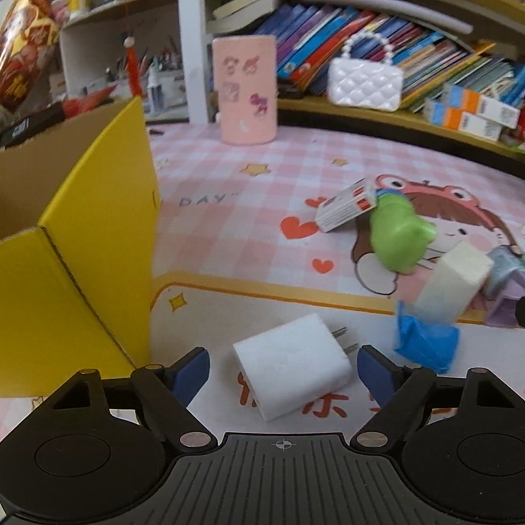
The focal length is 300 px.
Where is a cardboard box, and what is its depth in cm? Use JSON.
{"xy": [493, 110], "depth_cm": 37.4}
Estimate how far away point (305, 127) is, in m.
0.482
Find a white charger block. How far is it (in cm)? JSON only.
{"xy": [293, 363], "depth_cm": 14.6}
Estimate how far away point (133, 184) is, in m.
0.190
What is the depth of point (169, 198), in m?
0.298
